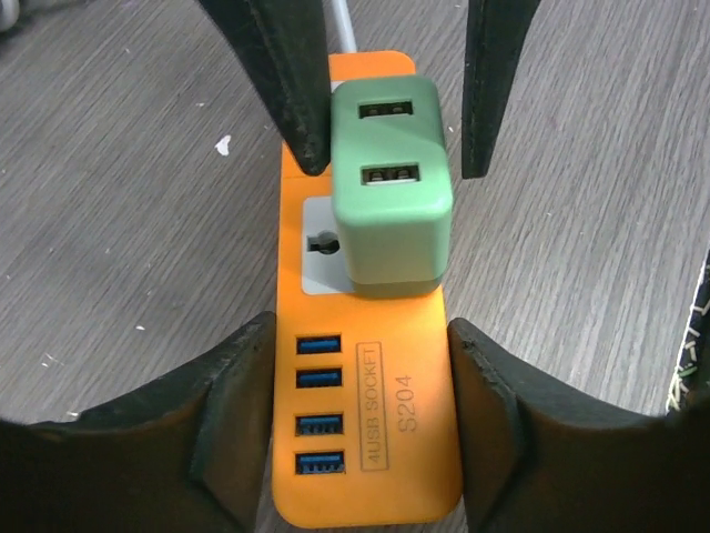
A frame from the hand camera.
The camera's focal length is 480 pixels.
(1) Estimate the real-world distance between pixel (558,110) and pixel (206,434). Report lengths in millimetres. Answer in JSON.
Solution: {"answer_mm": 192}
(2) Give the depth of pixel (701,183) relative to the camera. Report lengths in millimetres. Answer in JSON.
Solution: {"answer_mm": 180}
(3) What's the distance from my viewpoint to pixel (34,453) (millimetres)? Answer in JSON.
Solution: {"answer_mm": 41}
